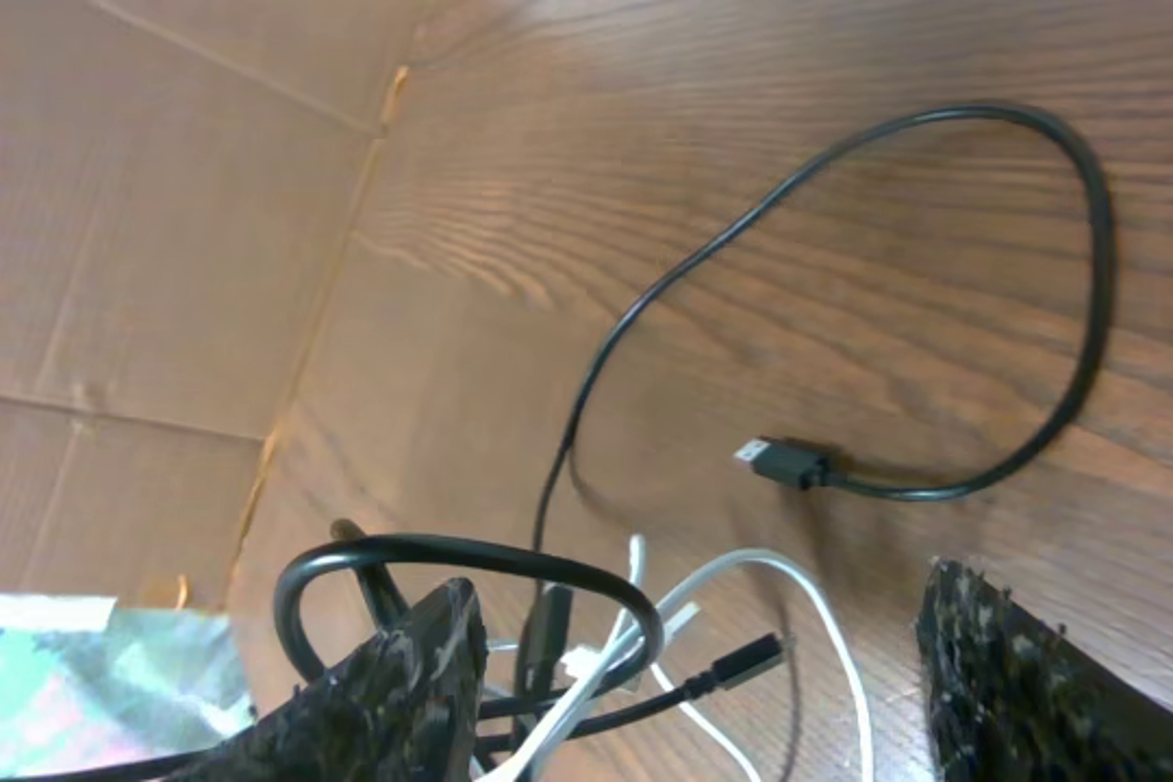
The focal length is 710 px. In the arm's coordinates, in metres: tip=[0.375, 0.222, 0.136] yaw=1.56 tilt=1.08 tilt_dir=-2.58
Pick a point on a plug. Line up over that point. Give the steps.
Plug: pixel (783, 461)
Going straight down, the gripper lands at: (1066, 672)
Offset right in the image ≈ -0.081 m
Offset up in the image ≈ 0.074 m
Image right, in the arm's axes = (cos(yaw), sin(yaw)) = (cos(1.56), sin(1.56)) = (0.011, 1.000)
Image up, in the arm's axes = (-sin(yaw), cos(yaw)) = (-1.000, 0.011)
Move = offset right × image right + offset up × image up = -0.081 × (0.011, 1.000) + 0.074 × (-1.000, 0.011) = (-0.075, -0.080) m
Target = tip + move = (0.375, 0.222) + (-0.075, -0.080) = (0.300, 0.142) m
Distance to move = √((-0.075)² + (-0.080)²) = 0.110 m
Lined up before moving (within 0.02 m)? 0.110 ≥ 0.02, so no
